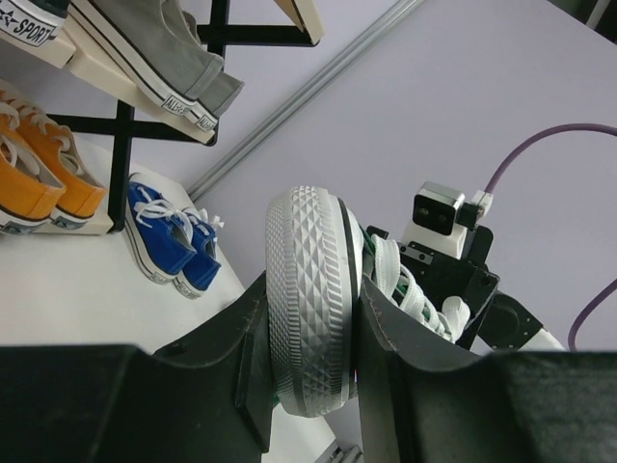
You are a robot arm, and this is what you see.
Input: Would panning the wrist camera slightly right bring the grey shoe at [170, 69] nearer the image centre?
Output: No.
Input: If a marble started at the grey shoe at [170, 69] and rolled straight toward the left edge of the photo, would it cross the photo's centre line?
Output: No.
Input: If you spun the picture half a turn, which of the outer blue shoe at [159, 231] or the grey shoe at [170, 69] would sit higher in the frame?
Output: The outer blue shoe.
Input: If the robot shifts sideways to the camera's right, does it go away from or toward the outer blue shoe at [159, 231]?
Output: Away from.
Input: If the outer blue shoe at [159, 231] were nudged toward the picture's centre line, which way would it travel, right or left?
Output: Right.
